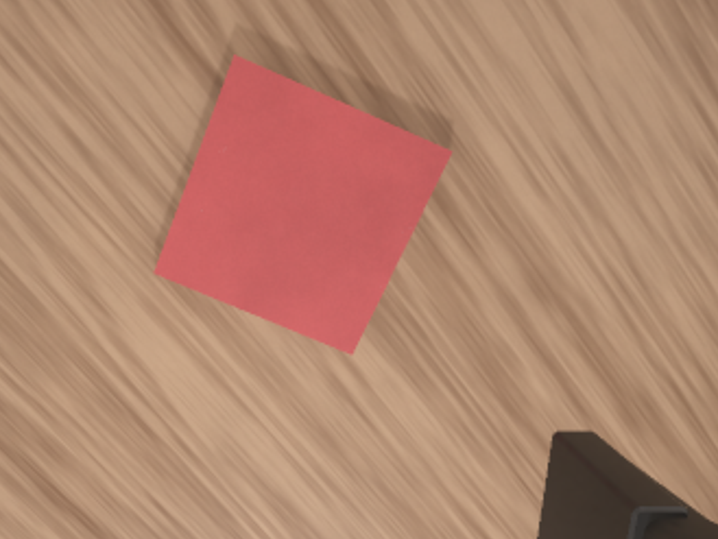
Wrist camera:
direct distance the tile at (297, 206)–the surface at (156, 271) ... 4.3cm
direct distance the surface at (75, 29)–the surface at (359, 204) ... 8.6cm
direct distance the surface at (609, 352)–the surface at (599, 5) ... 9.2cm
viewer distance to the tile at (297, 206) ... 18.4cm
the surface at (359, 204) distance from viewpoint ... 18.6cm
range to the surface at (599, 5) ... 18.5cm
